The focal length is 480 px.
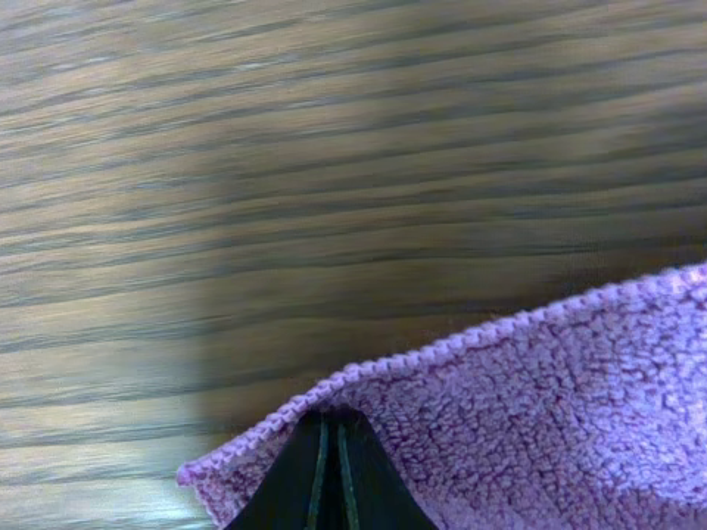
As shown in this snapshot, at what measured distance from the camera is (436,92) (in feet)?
0.31

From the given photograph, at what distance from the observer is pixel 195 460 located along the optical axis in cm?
10.0

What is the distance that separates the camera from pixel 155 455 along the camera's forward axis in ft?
0.33

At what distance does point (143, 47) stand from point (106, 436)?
3.31 inches

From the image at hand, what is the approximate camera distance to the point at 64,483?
10.3cm

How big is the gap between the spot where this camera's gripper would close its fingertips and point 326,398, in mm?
7

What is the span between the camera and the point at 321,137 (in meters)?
0.10

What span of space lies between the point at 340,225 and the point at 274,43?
39 mm

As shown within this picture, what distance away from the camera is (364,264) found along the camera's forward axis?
97 millimetres

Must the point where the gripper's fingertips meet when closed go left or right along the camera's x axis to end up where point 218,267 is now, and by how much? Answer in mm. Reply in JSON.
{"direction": "left", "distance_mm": 22}

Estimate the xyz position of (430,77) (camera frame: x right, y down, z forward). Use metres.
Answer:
(0.015, -0.037, 0.094)

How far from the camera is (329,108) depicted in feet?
0.32

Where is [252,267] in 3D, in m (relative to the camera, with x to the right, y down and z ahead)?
(-0.021, 0.000, 0.098)

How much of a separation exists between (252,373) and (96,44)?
7.7cm

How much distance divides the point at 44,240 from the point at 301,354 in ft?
0.20

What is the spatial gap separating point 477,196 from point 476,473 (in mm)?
54

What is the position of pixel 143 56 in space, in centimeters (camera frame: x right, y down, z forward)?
(-4.4, -4.4, 9.8)

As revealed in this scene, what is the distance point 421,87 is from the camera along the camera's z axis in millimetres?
95

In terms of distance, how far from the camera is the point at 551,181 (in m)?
0.09

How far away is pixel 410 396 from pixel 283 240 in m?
0.04

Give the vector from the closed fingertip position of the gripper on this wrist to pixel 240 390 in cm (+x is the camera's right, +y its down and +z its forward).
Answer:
(-1.8, -0.7, 0.5)
